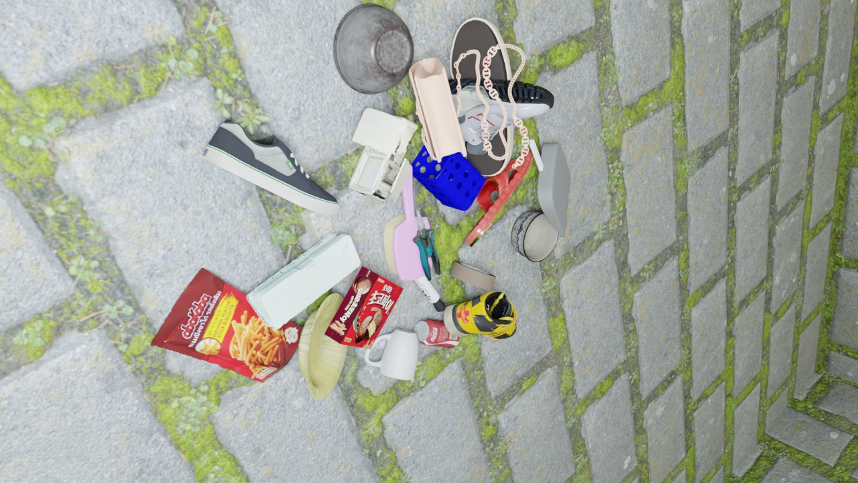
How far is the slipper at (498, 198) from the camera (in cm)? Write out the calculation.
Edge pixels: (530, 152), (466, 243)
Real span across the view ≈ 22.5 cm
Span in the image = √((530 − 466)² + (243 − 152)²) = 111 px
Focal length ≈ 620 px
Depth = focal length × real span / span in the image = 620 × 22.5 / 111 = 125.7 cm
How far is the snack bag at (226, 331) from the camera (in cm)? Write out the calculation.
Edge pixels: (174, 303), (282, 367)
Real span across the view ≈ 20.4 cm
Span in the image = √((282 − 174)² + (367 − 303)²) = 126 px
Depth = focal length × real span / span in the image = 620 × 20.4 / 126 = 100.4 cm
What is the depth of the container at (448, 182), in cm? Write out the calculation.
Edge pixels: (420, 150), (474, 200)
Real span across the view ≈ 14.0 cm
Span in the image = √((474 − 420)² + (200 − 150)²) = 74 px
Depth = focal length × real span / span in the image = 620 × 14.0 / 74 = 117.3 cm
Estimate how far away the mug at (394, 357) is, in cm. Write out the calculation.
Edge pixels: (364, 354), (418, 354)
Real span across the view ≈ 10.6 cm
Span in the image = 418 − 364 = 54 px
Depth = focal length × real span / span in the image = 620 × 10.6 / 54 = 121.7 cm
